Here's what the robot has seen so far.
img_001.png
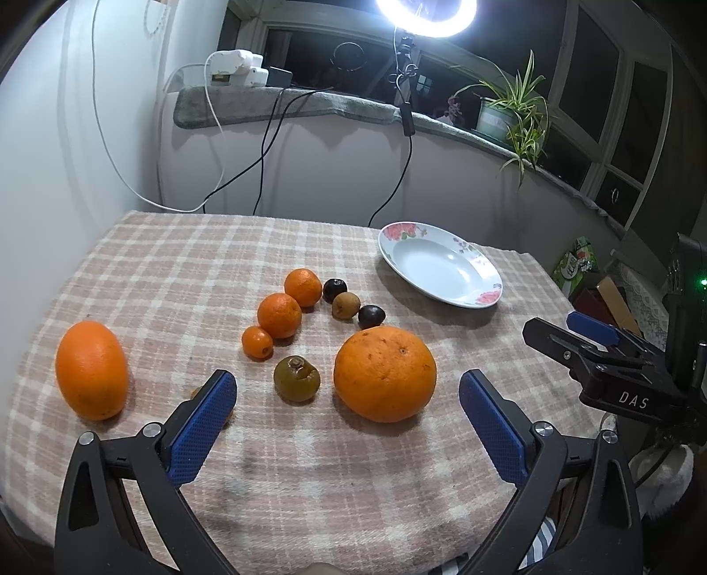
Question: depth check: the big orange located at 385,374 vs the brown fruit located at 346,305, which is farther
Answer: the brown fruit

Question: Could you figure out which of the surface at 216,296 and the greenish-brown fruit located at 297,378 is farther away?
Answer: the surface at 216,296

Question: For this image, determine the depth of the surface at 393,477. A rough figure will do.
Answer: 0.15 meters

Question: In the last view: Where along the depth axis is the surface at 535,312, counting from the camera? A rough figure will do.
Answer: 0.34 meters

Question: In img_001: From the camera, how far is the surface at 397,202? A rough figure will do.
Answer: 0.55 meters

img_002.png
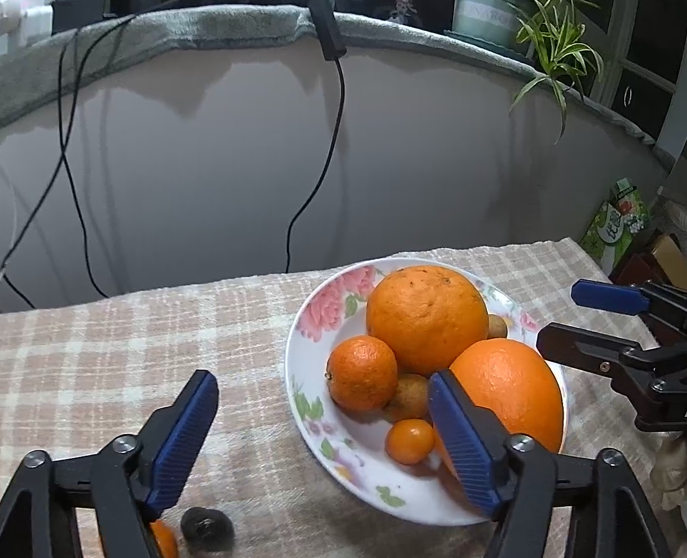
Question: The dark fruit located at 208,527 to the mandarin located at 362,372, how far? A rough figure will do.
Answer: 0.10 meters

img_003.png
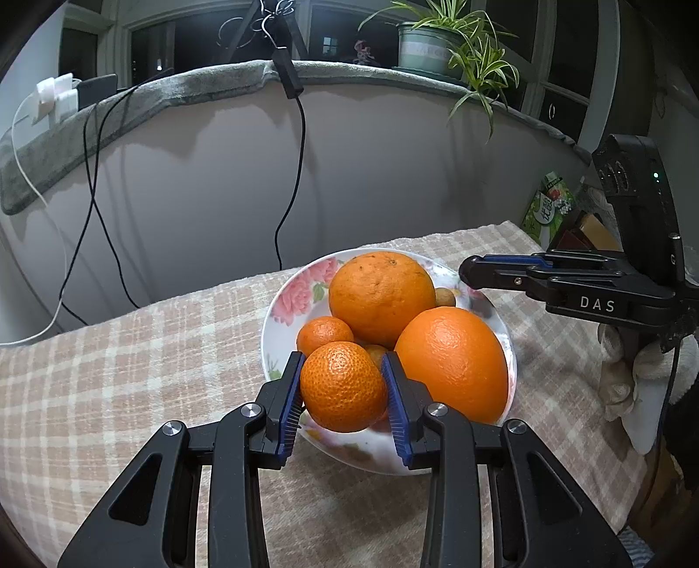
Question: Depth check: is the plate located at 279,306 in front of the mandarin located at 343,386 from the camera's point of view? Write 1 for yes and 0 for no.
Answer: 0

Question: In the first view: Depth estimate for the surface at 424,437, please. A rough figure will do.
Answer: 0.18 meters

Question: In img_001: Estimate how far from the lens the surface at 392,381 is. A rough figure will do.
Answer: 0.16 meters

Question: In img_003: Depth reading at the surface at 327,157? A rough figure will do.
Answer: 0.33 meters

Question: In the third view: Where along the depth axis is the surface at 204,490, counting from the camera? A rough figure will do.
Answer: 0.12 meters

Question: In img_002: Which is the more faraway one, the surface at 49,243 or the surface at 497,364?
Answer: the surface at 49,243

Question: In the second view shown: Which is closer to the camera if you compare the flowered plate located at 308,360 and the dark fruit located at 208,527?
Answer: the dark fruit

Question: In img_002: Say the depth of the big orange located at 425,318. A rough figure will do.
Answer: 0.17 meters

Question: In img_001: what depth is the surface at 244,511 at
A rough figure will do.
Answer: 0.12 meters

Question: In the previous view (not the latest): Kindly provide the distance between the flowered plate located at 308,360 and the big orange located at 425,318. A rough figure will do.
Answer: 0.06 meters

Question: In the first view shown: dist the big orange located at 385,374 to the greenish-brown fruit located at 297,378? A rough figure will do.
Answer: 0.06 meters

